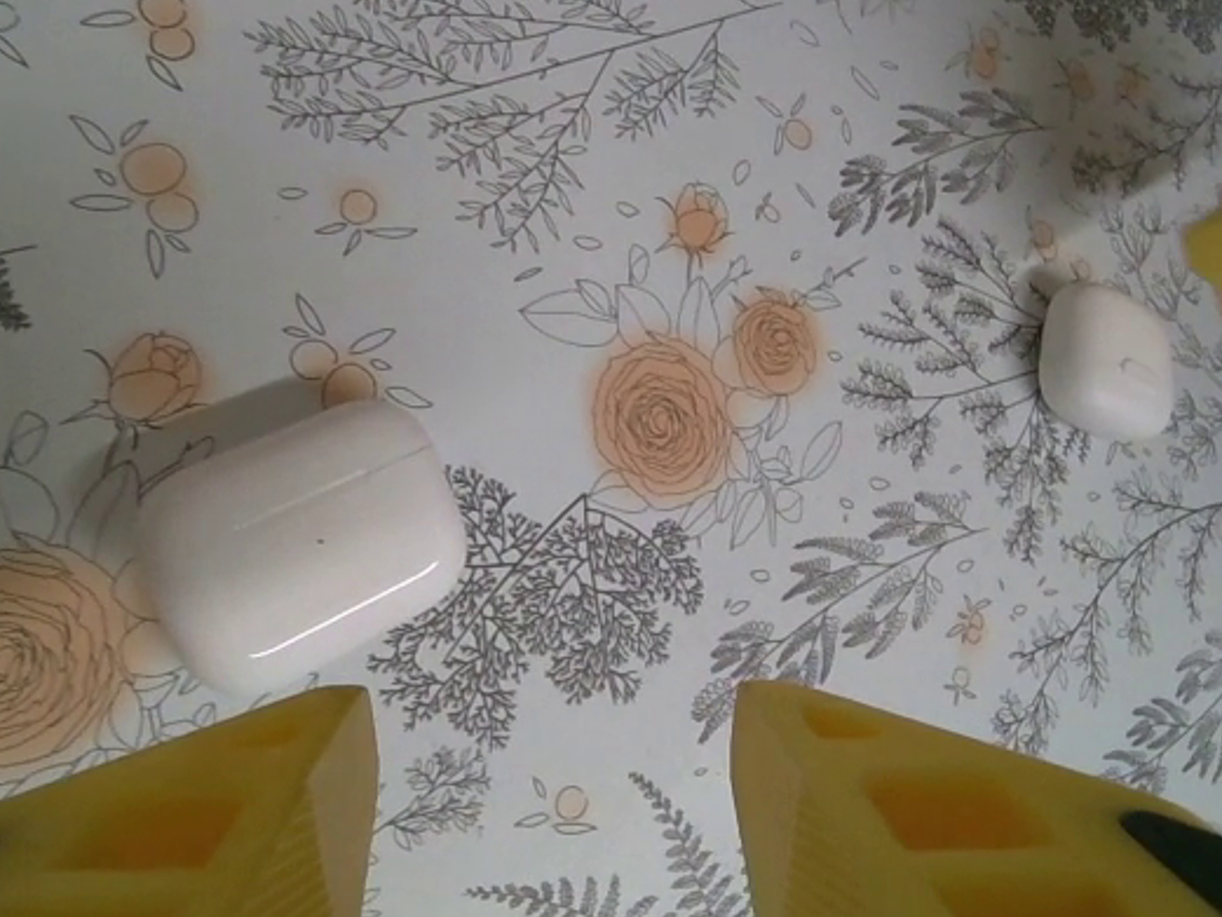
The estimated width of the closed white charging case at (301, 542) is 0.06 m.
